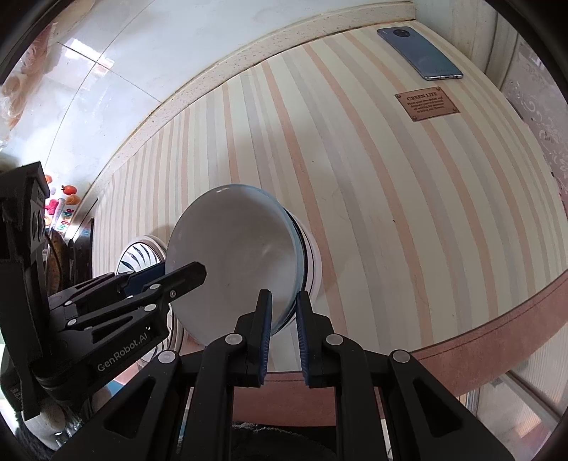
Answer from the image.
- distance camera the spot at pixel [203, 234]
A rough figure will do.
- 17 cm
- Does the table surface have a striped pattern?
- Yes, it does
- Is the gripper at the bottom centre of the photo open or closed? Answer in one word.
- Closed
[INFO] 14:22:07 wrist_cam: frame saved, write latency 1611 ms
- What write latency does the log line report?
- 1611 ms
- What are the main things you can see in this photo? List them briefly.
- Grippers, bowls, a phone, a brown label, a striped table surface
